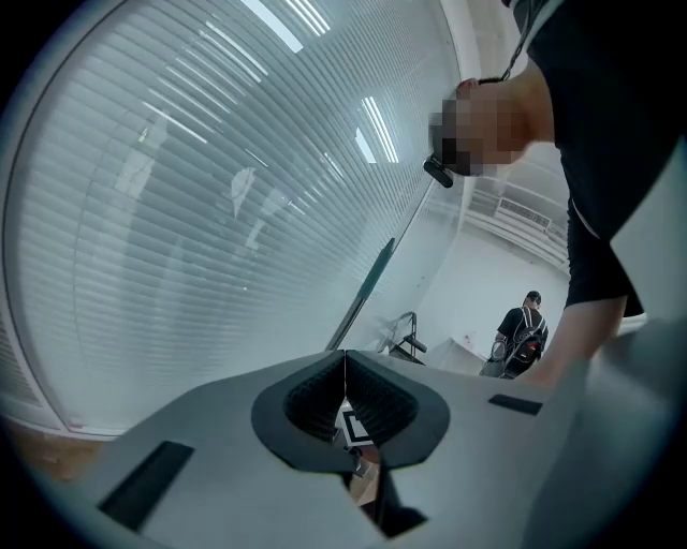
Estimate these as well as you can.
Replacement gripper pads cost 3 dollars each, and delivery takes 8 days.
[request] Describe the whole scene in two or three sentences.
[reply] A wide fisheye view from a gripper shows a white room with a large glass panel and horizontal blinds on the left. A person in a dark top leans in from the right with a device strapped to their head and their face pixelated. Farther back, another person in dark clothes and a cap wears a backpack, and a pole leans near the glass.
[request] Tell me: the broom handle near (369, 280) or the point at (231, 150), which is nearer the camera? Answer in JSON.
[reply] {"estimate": "point at (231, 150)"}
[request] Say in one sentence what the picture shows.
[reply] The picture shows a gripper's fisheye view of a bright room with glass and blinds, one person close by and another in the background.
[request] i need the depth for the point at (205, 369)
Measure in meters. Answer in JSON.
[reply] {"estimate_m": 0.335}
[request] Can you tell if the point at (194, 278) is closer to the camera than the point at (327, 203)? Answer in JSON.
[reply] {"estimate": true}
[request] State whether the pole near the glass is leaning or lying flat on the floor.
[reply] Leaning
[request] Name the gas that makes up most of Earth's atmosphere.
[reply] Nitrogen
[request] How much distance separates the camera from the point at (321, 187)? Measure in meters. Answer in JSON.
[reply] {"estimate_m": 0.354}
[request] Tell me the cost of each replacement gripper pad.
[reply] Each replacement gripper pad costs 3 dollars.
